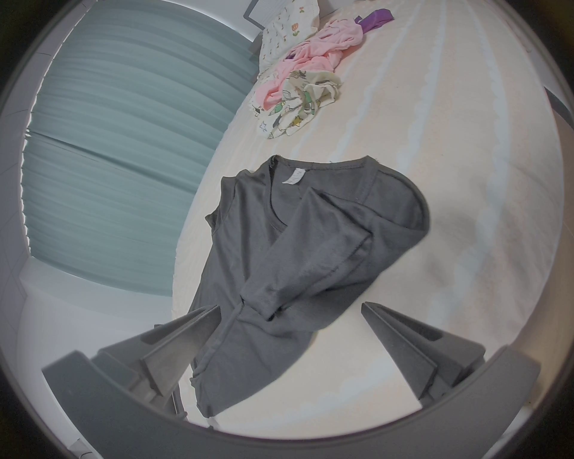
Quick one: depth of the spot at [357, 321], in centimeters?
9.9
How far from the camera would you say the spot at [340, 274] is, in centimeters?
11.2
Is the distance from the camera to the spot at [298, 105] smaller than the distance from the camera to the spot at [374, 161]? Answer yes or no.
No.
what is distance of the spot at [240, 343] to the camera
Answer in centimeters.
18.3
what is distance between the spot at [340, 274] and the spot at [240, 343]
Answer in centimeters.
17.8
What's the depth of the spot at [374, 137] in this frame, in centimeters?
13.2
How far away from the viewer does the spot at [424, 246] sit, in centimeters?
8.1
